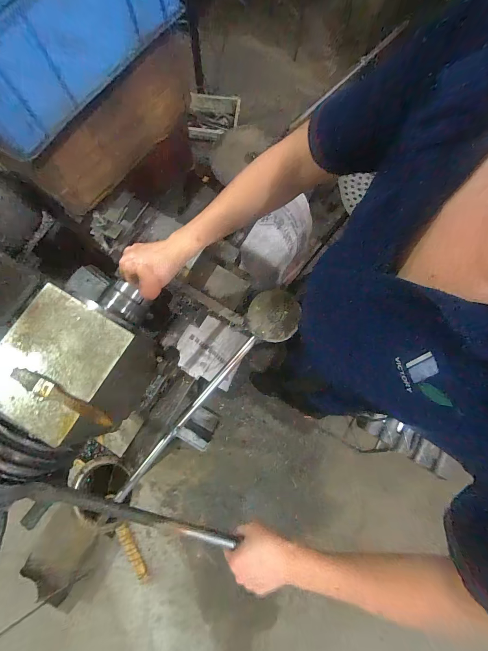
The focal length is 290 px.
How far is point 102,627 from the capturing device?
1.19m

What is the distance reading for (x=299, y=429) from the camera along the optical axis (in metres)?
1.37

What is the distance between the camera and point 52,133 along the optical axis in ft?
1.38

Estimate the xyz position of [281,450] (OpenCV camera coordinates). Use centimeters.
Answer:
(18.2, 59.7, 137.9)

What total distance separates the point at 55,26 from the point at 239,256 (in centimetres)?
41.2

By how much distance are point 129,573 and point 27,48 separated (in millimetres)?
1693

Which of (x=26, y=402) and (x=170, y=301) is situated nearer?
(x=26, y=402)

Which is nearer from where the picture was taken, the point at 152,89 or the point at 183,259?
the point at 183,259

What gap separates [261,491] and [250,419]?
348 mm

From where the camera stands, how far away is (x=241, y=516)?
4.398ft

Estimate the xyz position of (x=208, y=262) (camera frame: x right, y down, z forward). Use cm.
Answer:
(-7.2, -13.0, 59.1)

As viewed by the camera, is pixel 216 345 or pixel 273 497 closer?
pixel 216 345

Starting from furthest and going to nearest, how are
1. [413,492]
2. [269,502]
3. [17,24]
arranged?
[269,502], [413,492], [17,24]

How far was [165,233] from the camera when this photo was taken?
0.56 m

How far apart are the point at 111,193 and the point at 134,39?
0.25 metres

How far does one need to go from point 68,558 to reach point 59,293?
1.40m

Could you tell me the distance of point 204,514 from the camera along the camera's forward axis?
4.342 feet

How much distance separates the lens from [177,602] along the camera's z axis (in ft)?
4.09

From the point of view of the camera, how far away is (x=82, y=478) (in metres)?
0.58

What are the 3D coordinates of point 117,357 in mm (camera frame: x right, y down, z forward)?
(-174, 44, 397)

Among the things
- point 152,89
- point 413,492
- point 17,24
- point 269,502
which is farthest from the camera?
point 269,502

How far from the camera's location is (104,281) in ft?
3.39

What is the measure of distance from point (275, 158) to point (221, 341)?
17.45 inches
